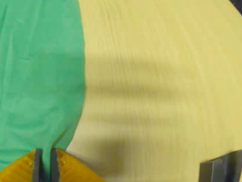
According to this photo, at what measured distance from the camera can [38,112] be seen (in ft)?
0.51

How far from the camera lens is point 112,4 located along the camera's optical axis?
0.24 metres

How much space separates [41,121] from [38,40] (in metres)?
0.10

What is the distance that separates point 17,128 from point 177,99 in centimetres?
16.7

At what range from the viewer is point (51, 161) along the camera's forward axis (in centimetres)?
12.0

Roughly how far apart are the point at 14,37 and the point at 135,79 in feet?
0.49

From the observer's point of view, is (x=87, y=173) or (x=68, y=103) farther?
(x=68, y=103)

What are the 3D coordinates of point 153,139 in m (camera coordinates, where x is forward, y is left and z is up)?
(0.175, -0.035, -0.052)

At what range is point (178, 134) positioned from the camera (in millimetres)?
184

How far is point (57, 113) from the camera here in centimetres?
16.0

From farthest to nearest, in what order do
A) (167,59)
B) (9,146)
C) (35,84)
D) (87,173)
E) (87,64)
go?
(167,59), (87,64), (35,84), (9,146), (87,173)

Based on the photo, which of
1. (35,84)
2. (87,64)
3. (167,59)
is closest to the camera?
(35,84)

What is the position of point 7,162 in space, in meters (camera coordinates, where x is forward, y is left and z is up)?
(0.128, 0.091, -0.074)

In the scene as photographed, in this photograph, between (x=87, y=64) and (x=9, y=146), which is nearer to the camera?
(x=9, y=146)

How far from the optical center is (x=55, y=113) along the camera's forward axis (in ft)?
0.52

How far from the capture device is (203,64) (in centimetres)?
23.3

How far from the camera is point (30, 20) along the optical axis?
19.5 centimetres

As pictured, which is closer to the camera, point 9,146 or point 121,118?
point 9,146

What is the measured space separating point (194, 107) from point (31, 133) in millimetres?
174

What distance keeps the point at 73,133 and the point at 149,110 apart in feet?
0.26

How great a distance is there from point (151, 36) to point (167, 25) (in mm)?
43

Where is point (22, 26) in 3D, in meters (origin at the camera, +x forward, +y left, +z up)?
(0.189, 0.115, 0.090)

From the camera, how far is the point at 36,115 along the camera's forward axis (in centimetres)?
15.4
